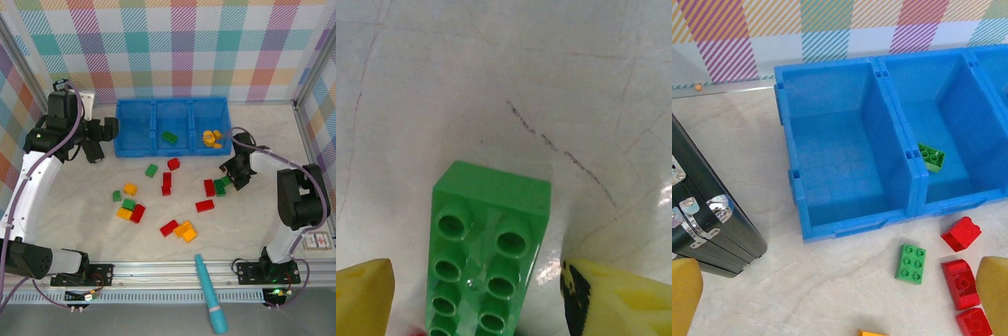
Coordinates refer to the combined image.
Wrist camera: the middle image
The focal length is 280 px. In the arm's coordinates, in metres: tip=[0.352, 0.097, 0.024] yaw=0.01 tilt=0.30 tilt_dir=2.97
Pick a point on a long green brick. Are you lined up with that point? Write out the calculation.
Long green brick: at (489, 245)
Spot straight below the gripper: (476, 272)
Offset right in the image ~ 0.006 m
Offset up in the image ~ 0.019 m
Image right, in the arm's axes = (cos(yaw), sin(yaw)) = (cos(0.01), sin(0.01)) = (1.000, 0.010)
Image up, in the arm's axes = (-sin(yaw), cos(yaw)) = (-0.010, 1.000)
Move = offset right * image right + offset up * image up = 0.006 * (1.000, 0.010) + 0.019 * (-0.010, 1.000) = (0.006, 0.019) m
New position = tip + move = (0.352, 0.097) + (0.006, 0.019) = (0.358, 0.116) m
Distance to move = sqrt(0.006**2 + 0.019**2) = 0.01992 m
Lined up (within 0.02 m)? 0.01992 < 0.02, so yes
